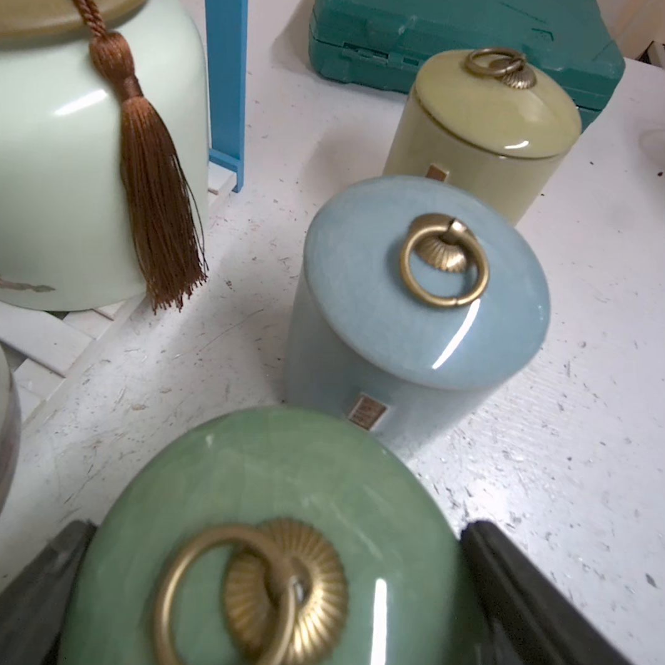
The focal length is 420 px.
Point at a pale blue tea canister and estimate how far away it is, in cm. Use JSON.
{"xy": [422, 298], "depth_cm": 11.6}
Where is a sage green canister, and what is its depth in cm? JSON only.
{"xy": [276, 562], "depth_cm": 6.9}
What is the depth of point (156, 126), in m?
0.139
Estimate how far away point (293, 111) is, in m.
0.326
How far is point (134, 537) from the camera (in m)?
0.075
